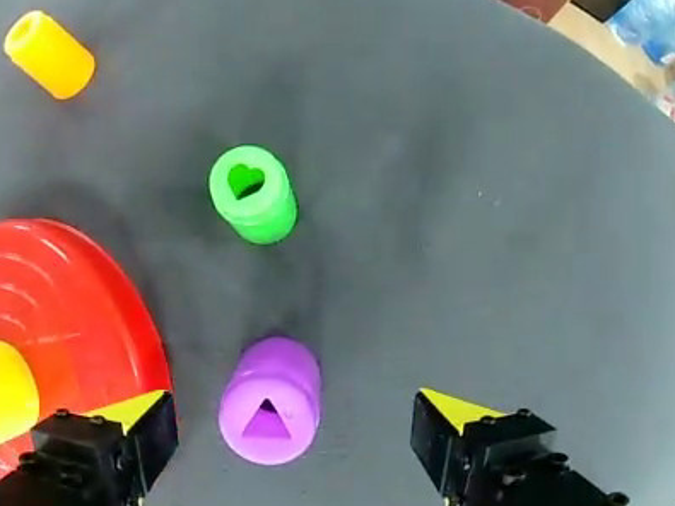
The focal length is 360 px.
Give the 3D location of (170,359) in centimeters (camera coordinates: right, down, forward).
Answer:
(-7.6, 4.8, 14.7)

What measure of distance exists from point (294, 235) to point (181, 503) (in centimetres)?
15.1

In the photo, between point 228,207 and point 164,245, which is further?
point 164,245

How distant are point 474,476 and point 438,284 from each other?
0.100 metres

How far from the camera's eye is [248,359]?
4.95 inches

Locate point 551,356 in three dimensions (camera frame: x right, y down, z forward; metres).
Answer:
(0.115, 0.053, 0.163)

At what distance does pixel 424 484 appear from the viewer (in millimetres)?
153

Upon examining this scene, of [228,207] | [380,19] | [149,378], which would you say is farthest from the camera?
[380,19]

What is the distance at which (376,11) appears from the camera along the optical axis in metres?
0.164

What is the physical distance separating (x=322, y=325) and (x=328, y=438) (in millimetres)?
54

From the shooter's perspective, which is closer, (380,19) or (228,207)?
(228,207)

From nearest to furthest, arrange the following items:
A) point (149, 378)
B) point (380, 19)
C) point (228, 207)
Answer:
1. point (228, 207)
2. point (149, 378)
3. point (380, 19)

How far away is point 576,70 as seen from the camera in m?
0.175

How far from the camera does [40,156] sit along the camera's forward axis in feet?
0.473

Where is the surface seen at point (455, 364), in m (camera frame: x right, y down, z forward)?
(0.056, 0.052, 0.158)

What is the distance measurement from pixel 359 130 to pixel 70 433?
158 millimetres

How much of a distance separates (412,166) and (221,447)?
159 millimetres

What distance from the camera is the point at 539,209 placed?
0.166m

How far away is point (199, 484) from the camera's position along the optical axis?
14.3cm

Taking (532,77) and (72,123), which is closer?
(72,123)

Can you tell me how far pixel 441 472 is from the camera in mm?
81

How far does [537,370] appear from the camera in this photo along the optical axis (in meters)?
0.162

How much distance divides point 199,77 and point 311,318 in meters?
0.129
